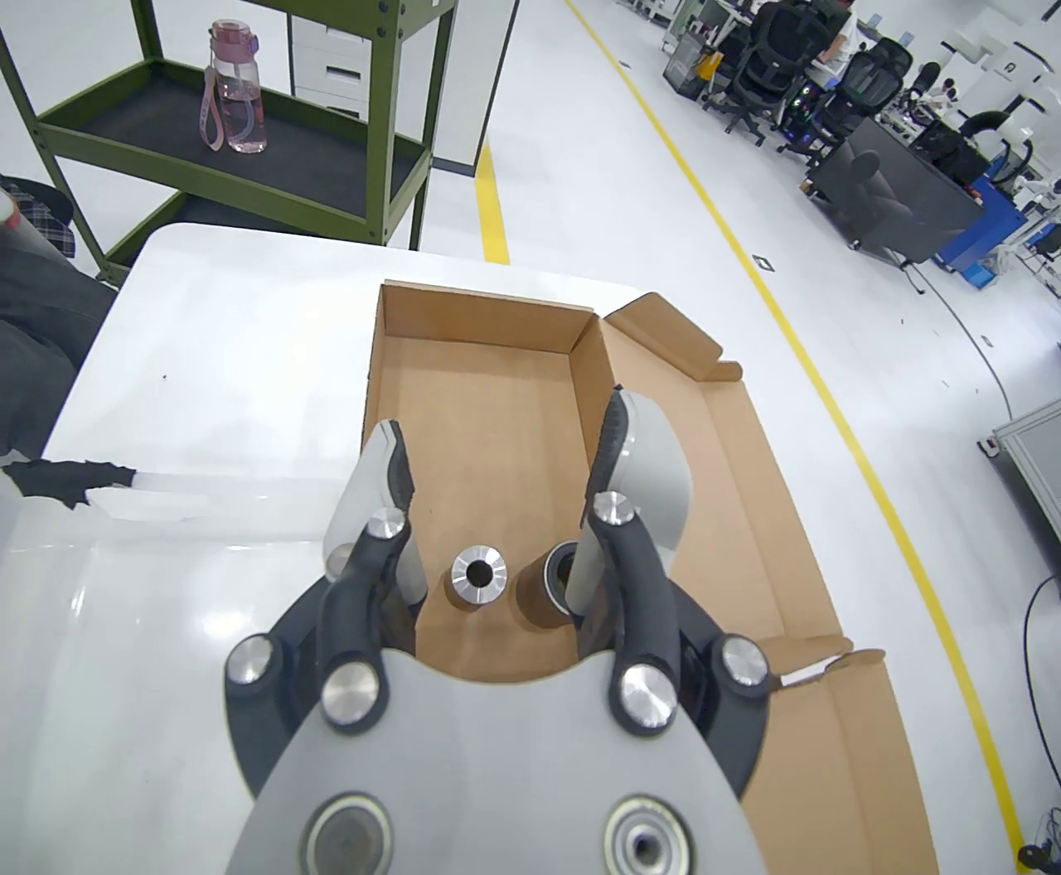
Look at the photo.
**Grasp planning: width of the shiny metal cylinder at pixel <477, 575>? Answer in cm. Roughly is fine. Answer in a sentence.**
To grasp the shiny metal cylinder at pixel <477, 575>, the gripper must open about 4 centimeters.

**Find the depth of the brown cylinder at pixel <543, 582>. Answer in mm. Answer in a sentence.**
From the lens, the brown cylinder at pixel <543, 582> is about 264 millimeters away.

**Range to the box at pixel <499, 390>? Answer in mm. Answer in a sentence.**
Along the camera's viewing axis, the box at pixel <499, 390> is 410 millimeters out.

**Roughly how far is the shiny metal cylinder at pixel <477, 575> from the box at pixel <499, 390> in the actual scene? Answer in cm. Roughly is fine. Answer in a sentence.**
A straight line from the shiny metal cylinder at pixel <477, 575> to the box at pixel <499, 390> would be 19 centimeters long.

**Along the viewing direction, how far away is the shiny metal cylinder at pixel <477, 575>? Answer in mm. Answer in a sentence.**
The shiny metal cylinder at pixel <477, 575> has a depth from the camera of 278 millimeters.

